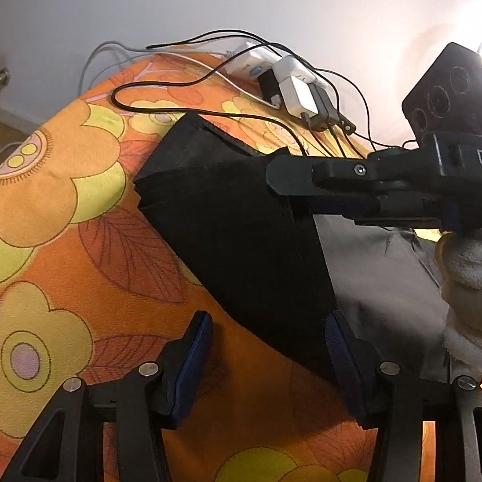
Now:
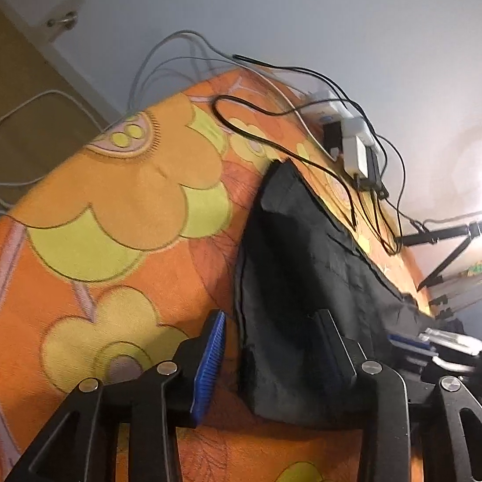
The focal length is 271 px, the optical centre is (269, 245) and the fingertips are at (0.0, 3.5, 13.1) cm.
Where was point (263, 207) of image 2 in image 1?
[154, 169]
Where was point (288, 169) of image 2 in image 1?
[187, 123]
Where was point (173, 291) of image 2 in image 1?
[62, 276]
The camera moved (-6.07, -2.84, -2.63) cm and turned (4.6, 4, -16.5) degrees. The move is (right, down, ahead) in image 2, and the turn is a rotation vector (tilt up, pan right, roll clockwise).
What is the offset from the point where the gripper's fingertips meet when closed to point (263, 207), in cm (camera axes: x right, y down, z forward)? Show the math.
Match in image 1: (154, 169)
Lens distortion: noticeable, but triangulation still works here
With the camera's turn undone = (154, 169) rotated by (-4.6, -4, 16.5) degrees = (158, 158)
Parallax in x = 158 - 263 = -105 px
Pixels from centre = 158 - 269 = -111 px
Depth = (focal length × move right - pixels from centre × move ahead) / parallax = (271 × (-6.07) - (-111) × (-2.63)) / (-105) = (-1644.97 - 291.93) / (-105) = -1936.9 / (-105) = 18.4 cm
Right of the camera = (x - centre x) × depth / focal length = (263 - 269) × 18.4 / 271 = -0.4 cm
Down from the camera = (y - centre y) × depth / focal length = (207 - 245) × 18.4 / 271 = -2.6 cm
Offset = (right, down, depth) - fingertips = (-0.4, -2.6, 18.4) - (0.0, 3.5, 13.1) = (-0.4, -6.1, 5.3) cm
Between the fingers? no
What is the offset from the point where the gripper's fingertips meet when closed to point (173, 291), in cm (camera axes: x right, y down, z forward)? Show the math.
Match in image 1: (62, 276)
Lens distortion: too large to triangulate
Depth ≈ 11.8 cm
Right of the camera ≈ -4.4 cm
Down from the camera ≈ 2.1 cm
Offset = (right, down, depth) - fingertips = (-4.4, 2.1, 11.8) - (0.0, 3.5, 13.1) = (-4.4, -1.4, -1.3) cm
Between the fingers? maybe
